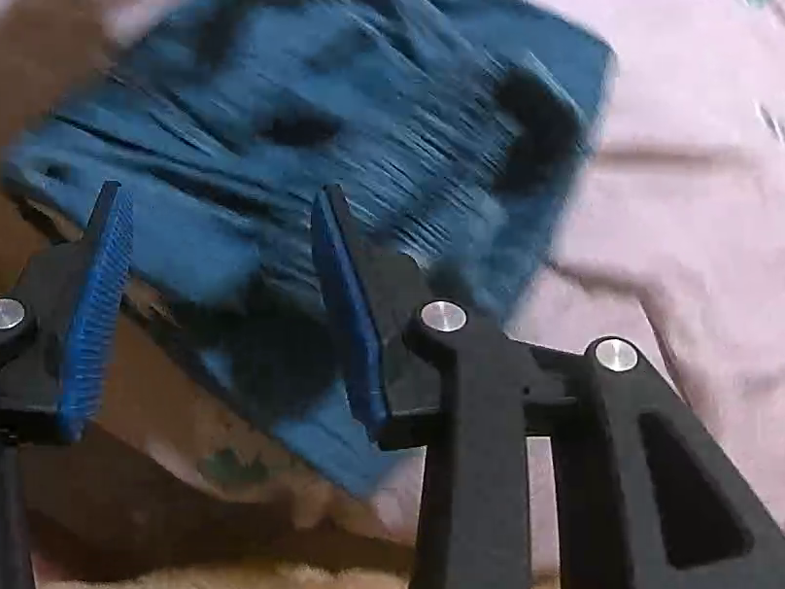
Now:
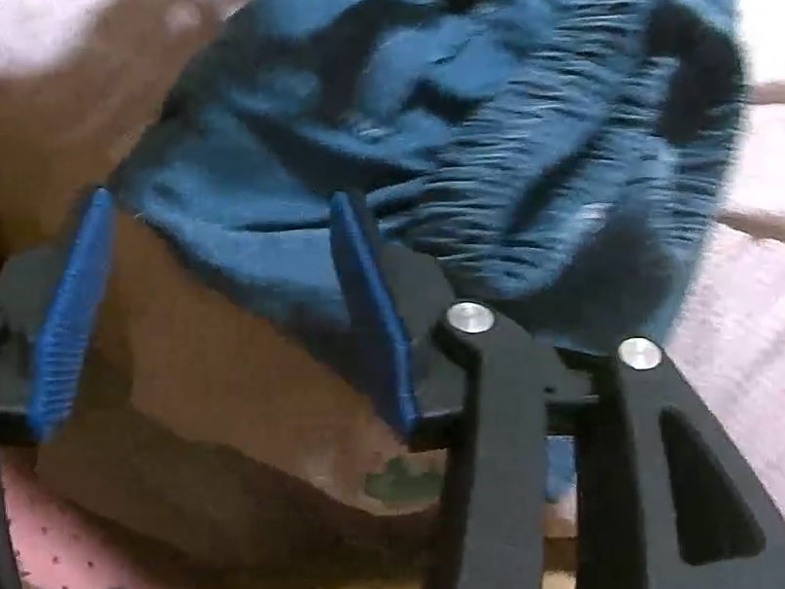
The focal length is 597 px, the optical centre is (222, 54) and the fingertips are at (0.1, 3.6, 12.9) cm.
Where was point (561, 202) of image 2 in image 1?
[401, 243]
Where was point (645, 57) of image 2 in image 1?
[486, 114]
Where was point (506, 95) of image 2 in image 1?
[357, 137]
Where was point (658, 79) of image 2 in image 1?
[494, 136]
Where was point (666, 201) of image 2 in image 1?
[485, 252]
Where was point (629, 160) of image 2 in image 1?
[458, 210]
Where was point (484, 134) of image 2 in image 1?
[334, 173]
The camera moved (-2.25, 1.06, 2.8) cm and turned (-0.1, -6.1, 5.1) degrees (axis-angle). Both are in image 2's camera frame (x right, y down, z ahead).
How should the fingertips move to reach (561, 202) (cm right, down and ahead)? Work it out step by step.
Match in image 1: (401, 243)
Lens distortion: too large to triangulate
Depth ≈ 12.9 cm
Right of the camera ≈ 8.5 cm
Down from the camera ≈ 3.7 cm
From the fingertips = (right, down, depth) − fingertips = (8.5, 3.7, 12.9) − (0.1, 3.6, 12.9) = (8.4, 0.1, 0.0) cm
Would closing now pinch that exact spot? no
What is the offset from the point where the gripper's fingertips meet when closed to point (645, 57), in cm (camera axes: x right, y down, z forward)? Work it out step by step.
Match in image 1: (486, 114)
Lens distortion: too large to triangulate
Depth ≈ 14.6 cm
Right of the camera ≈ 12.7 cm
Down from the camera ≈ 0.1 cm
From the fingertips = (right, down, depth) − fingertips = (12.7, 0.1, 14.6) − (0.1, 3.6, 12.9) = (12.6, -3.5, 1.7) cm
Would closing now pinch that exact spot? no
